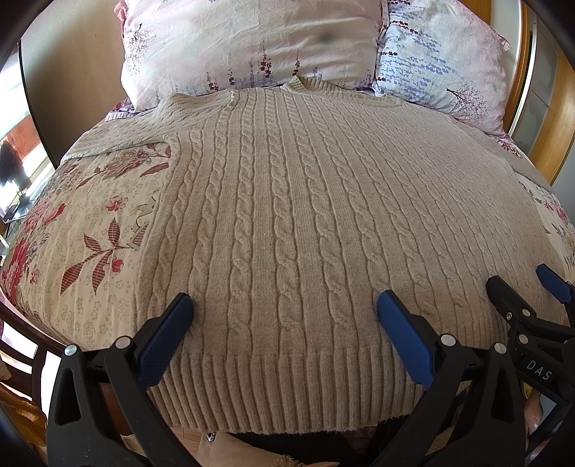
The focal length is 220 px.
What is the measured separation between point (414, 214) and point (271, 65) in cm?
34.5

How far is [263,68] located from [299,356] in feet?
1.353

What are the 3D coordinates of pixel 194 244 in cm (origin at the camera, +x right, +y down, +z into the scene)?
(-5.9, 0.6, 13.3)

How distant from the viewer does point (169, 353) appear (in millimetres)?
75

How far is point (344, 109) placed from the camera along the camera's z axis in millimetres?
275

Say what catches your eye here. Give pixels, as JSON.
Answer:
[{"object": "floral cover", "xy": [90, 230]}, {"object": "beige cable-knit sweater", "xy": [288, 216]}]

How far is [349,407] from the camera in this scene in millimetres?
77

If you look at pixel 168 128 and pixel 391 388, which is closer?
pixel 391 388

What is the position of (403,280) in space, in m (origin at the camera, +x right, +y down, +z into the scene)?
(0.069, 0.027, 0.115)

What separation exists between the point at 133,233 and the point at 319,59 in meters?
0.394

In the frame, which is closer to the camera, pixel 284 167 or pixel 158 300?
pixel 158 300

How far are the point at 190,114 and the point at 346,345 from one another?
13.05 inches

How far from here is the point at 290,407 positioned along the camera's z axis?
0.079 metres

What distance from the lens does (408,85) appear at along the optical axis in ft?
1.029

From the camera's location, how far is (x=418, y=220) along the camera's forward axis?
5.67 inches

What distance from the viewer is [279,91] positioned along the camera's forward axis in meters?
0.323

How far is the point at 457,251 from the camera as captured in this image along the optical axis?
12.6cm

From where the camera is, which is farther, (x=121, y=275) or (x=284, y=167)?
(x=284, y=167)
